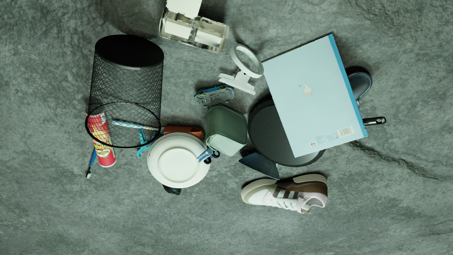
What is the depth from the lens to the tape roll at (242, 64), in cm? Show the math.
Opposite edges: (234, 45), (259, 77)
True size across the line of sight: about 9.3 cm
Size in the image = sqrt((259 - 234)^2 + (77 - 45)^2) = 41 px
Focal length: about 320 px
Depth = focal length * true size / size in the image = 320 * 9.3 / 41 = 72.6 cm
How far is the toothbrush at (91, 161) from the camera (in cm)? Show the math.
Opposite edges: (95, 150), (87, 178)
True size across the line of sight: about 9.6 cm
Size in the image = sqrt((95 - 87)^2 + (178 - 150)^2) = 29 px
Depth = focal length * true size / size in the image = 320 * 9.6 / 29 = 105.9 cm
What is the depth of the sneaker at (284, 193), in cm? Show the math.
Opposite edges: (242, 200), (327, 191)
True size across the line of sight: about 28.6 cm
Size in the image = sqrt((327 - 242)^2 + (200 - 191)^2) = 85 px
Depth = focal length * true size / size in the image = 320 * 28.6 / 85 = 107.7 cm
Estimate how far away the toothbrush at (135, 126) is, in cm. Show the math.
Opposite edges: (111, 121), (159, 130)
True size across the line of sight: about 14.1 cm
Size in the image = sqrt((159 - 111)^2 + (130 - 121)^2) = 49 px
Depth = focal length * true size / size in the image = 320 * 14.1 / 49 = 92.1 cm
